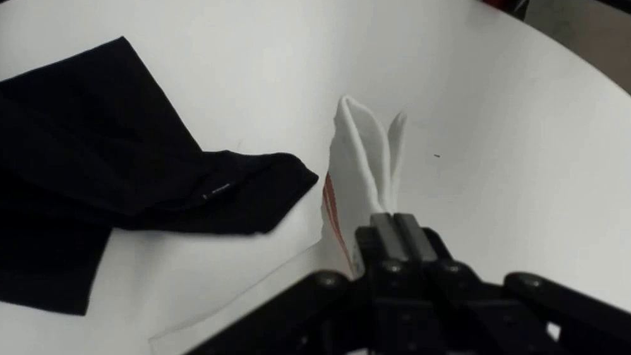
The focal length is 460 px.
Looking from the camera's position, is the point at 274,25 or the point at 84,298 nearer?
the point at 84,298

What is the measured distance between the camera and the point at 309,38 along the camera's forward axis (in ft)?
1.358

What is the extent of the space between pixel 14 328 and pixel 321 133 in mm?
282

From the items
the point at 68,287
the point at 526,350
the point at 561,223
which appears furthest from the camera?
the point at 561,223

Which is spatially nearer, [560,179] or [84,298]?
[84,298]

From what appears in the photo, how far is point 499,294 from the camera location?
0.119m

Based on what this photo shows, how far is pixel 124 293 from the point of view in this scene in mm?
352

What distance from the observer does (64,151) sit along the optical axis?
0.223 m

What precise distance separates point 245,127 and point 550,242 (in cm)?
27.2

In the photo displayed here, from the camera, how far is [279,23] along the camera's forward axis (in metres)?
0.416

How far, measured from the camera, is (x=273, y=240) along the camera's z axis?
1.213 feet

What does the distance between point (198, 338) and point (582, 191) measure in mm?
339

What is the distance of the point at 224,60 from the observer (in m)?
0.404

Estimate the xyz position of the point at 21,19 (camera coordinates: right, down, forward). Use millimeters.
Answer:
(-253, -136, 400)

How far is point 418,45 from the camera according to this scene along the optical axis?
41.9 centimetres

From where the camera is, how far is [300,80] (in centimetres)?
40.5

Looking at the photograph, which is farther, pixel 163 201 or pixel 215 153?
pixel 215 153

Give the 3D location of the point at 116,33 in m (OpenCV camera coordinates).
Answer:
(-0.173, -0.125, 0.404)

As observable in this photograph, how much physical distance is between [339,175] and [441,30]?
0.913 ft

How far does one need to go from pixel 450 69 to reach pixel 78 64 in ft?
1.044

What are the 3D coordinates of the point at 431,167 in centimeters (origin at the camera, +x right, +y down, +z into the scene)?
(9.8, -0.9, 39.5)

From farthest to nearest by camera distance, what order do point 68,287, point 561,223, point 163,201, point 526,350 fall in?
point 561,223
point 68,287
point 163,201
point 526,350

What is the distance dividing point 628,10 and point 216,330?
448 millimetres
